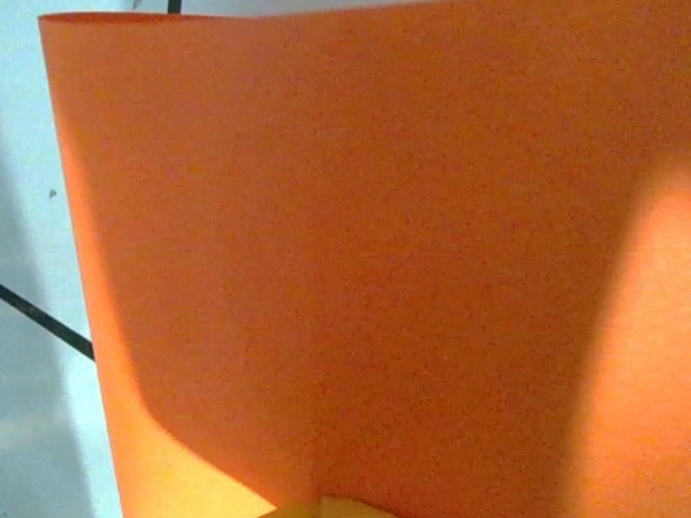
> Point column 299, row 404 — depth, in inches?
It's about 3.6 inches away.
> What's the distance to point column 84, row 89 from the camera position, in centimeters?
Estimated at 12.0 centimeters.
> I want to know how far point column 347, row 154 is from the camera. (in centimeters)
Roughly 8.3 centimeters.
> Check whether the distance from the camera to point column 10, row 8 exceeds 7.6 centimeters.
Yes.
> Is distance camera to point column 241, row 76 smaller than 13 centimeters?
Yes.
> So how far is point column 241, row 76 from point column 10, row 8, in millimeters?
95 millimeters or so.
